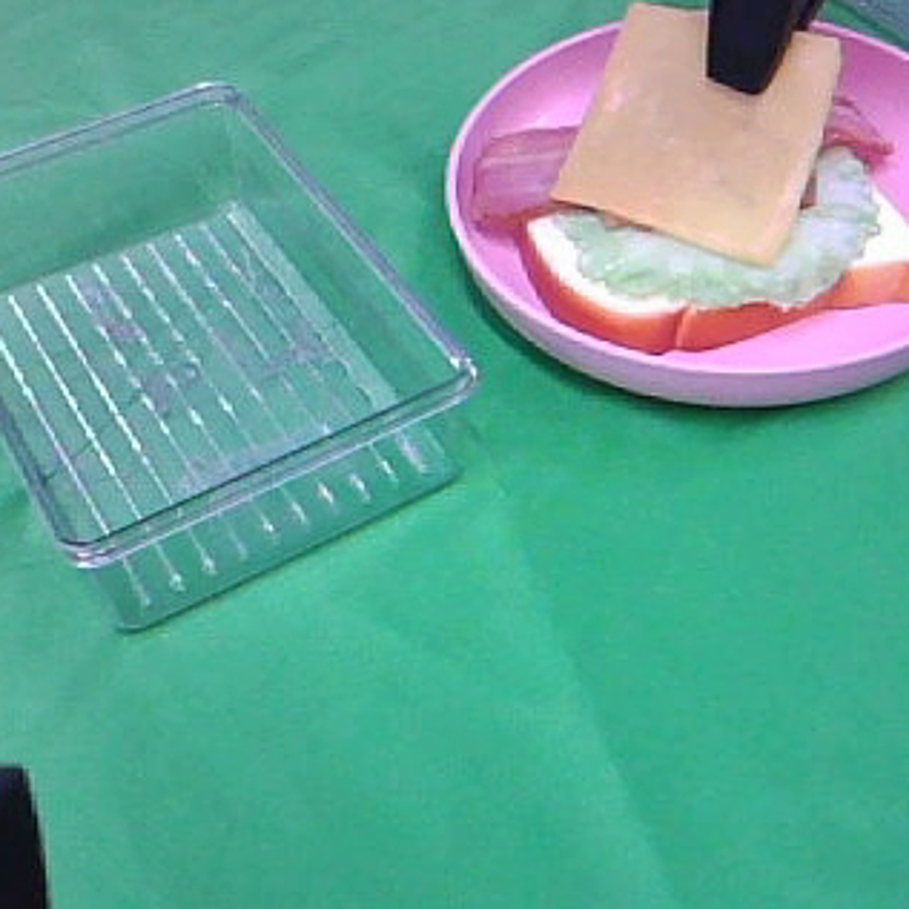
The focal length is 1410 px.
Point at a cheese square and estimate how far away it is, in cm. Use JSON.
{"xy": [695, 159], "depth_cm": 51.6}
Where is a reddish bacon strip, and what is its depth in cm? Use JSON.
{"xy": [517, 167], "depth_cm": 53.3}
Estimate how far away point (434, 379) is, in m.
0.454
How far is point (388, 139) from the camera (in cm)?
59.2
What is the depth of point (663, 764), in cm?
40.0
